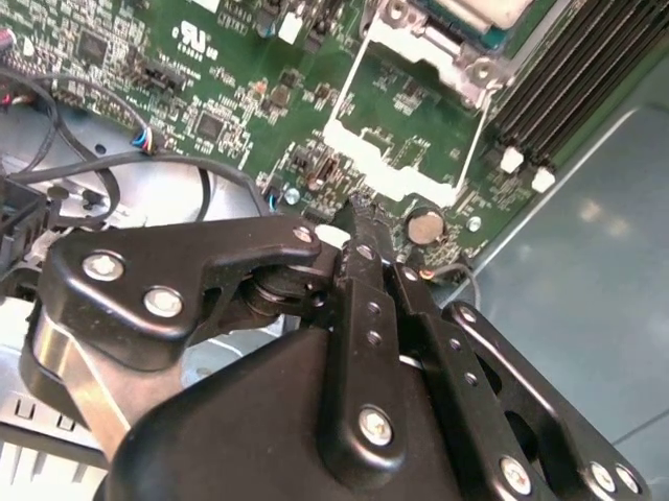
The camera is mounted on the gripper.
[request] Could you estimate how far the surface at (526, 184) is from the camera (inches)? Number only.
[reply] 8.5
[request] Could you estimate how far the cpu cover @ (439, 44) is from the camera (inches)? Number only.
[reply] 6.8
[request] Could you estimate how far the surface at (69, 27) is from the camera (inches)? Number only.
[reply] 6.9
